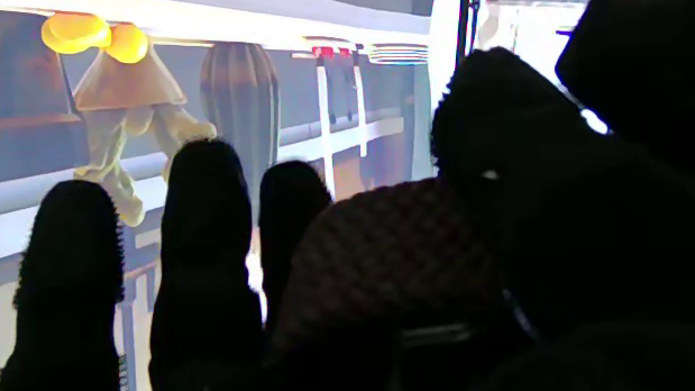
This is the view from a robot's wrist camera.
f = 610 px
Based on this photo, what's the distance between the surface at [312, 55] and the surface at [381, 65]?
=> about 23.0 cm
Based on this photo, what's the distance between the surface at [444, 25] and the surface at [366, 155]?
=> about 42.3 cm
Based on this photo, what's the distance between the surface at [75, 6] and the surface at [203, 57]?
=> about 14.9 cm
